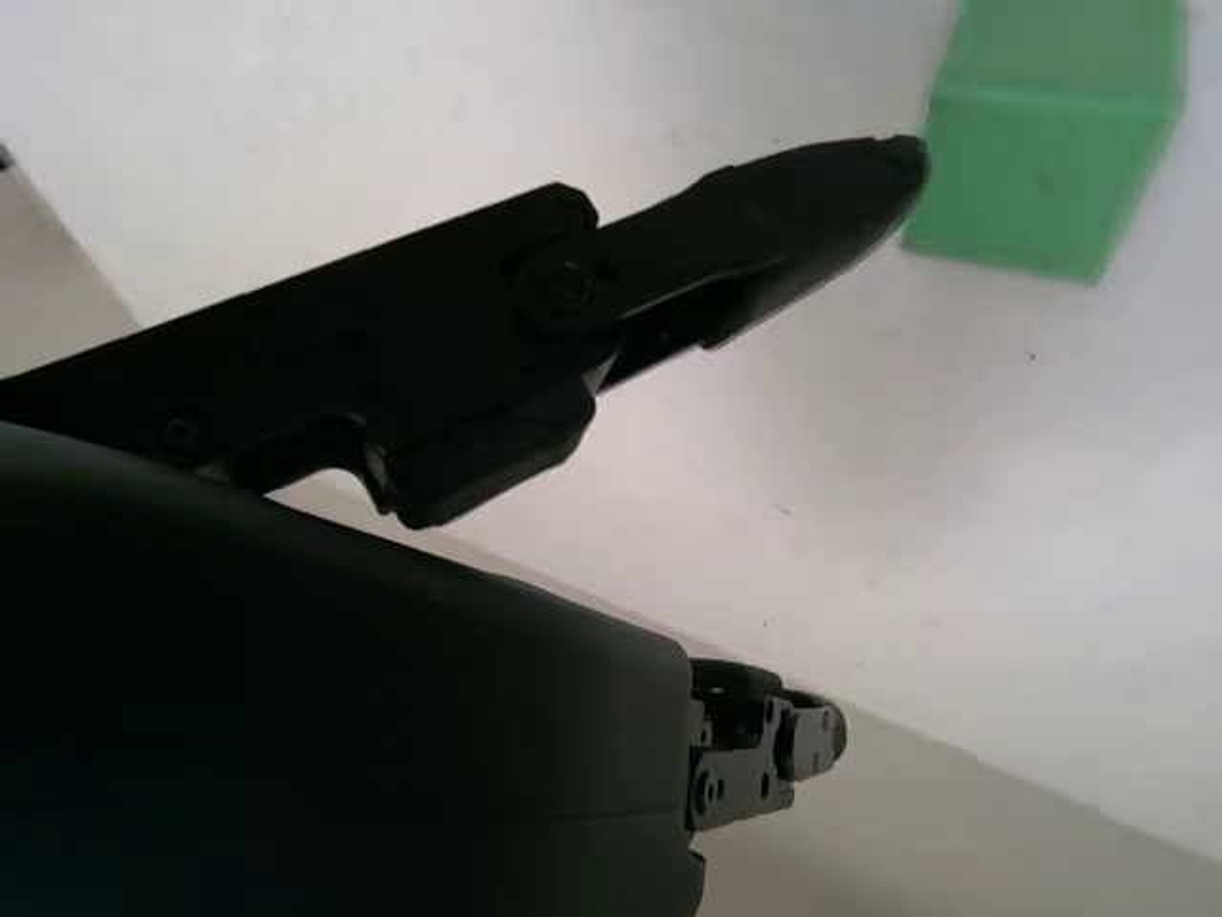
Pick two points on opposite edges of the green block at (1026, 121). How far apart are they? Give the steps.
Actual span ~ 4.8 cm
Edges: (932, 102), (1162, 149)
Span in pixels = sqrt((1162 - 932)**2 + (149 - 102)**2) = 235 px
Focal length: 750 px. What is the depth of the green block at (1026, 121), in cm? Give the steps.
Depth = focal length * actual span / span in pixels = 750 * 4.8 / 235 = 15.3 cm
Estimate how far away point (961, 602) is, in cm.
40.7
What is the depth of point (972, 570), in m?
0.380
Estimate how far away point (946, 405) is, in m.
0.305
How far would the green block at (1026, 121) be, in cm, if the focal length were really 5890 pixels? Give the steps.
Depth = focal length * actual span / span in pixels = 5890 * 4.8 / 235 = 120.3 cm
